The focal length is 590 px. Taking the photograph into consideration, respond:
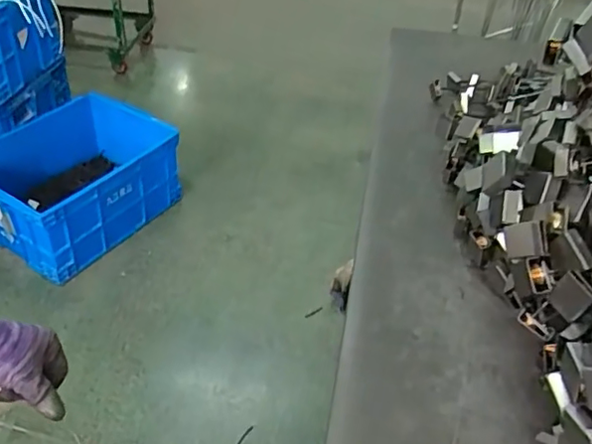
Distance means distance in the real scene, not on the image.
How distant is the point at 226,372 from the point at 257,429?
0.17 meters

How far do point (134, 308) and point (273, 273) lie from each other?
0.40 metres

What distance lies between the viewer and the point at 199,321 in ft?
5.02

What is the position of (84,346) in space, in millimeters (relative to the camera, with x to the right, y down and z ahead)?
(-525, 309, 1428)

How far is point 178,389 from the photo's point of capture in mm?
1373

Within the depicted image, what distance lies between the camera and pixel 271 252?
5.717ft

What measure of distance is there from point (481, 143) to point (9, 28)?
142.3 centimetres

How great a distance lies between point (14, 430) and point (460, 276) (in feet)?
3.55

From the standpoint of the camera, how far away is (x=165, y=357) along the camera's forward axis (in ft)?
4.70

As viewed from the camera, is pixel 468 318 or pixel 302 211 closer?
pixel 468 318

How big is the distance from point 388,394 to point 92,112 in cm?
161.4

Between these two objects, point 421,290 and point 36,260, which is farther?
point 36,260

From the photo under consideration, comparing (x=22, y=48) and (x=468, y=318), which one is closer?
(x=468, y=318)

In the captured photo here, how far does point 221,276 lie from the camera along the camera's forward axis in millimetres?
1655

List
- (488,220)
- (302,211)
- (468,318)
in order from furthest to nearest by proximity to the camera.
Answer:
1. (302,211)
2. (468,318)
3. (488,220)

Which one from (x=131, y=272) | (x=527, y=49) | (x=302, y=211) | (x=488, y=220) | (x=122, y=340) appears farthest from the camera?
(x=302, y=211)

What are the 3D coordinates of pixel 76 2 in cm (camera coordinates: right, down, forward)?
(-91.3, -91.6, 238.6)

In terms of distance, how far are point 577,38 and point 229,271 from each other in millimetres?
1304

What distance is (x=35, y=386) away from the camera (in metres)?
0.56

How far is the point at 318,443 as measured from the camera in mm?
1283

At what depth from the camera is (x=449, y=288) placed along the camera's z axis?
64.9 centimetres

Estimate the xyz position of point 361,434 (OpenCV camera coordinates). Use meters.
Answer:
(0.055, 0.182, 0.508)

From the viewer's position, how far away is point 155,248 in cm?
173.4
